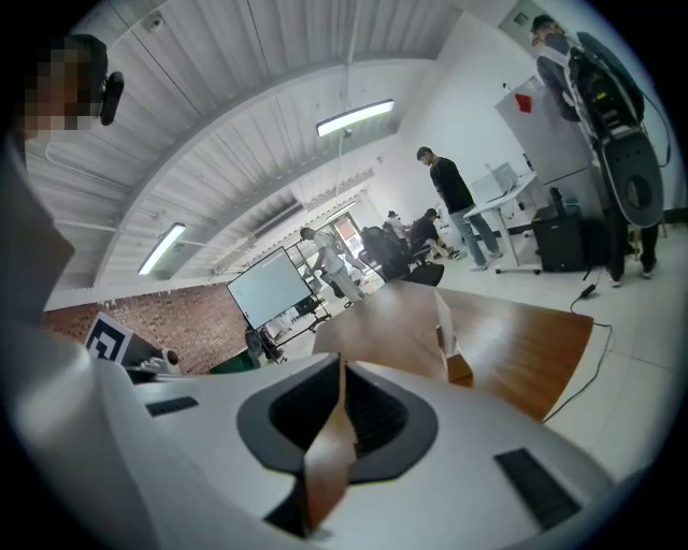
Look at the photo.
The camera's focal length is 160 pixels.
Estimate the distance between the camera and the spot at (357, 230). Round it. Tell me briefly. 5.0 metres.
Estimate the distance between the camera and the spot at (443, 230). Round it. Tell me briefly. 3.1 metres.
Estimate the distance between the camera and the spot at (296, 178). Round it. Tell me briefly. 2.8 metres.
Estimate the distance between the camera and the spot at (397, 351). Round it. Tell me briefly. 0.4 metres.
